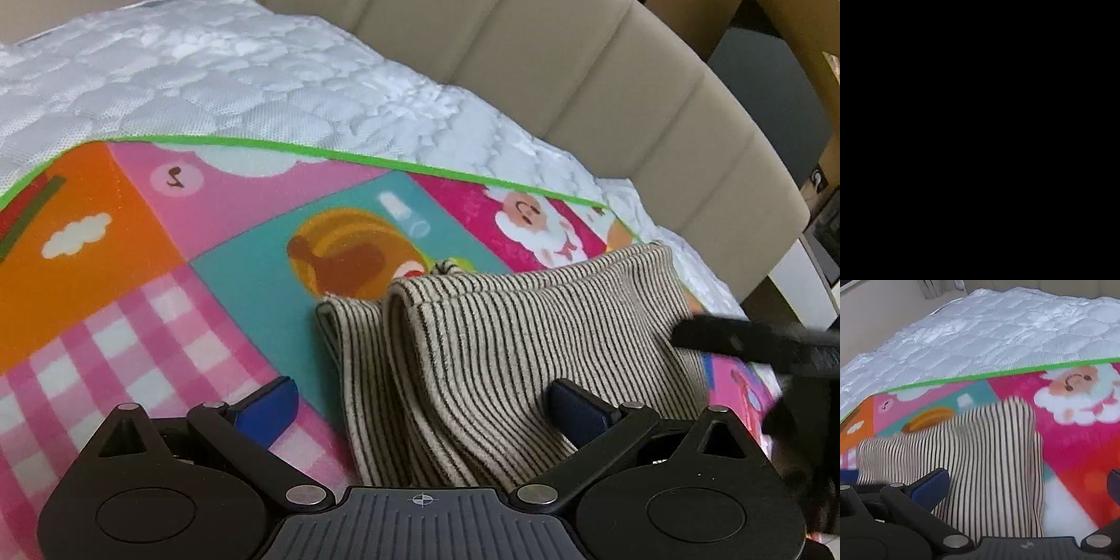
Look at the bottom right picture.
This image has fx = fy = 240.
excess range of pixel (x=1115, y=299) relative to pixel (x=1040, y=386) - 5 inches.
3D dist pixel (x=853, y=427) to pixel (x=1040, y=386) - 12 inches.
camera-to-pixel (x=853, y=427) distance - 15 inches.
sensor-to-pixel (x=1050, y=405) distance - 11 inches.
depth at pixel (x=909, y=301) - 56 inches.
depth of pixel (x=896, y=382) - 18 inches.
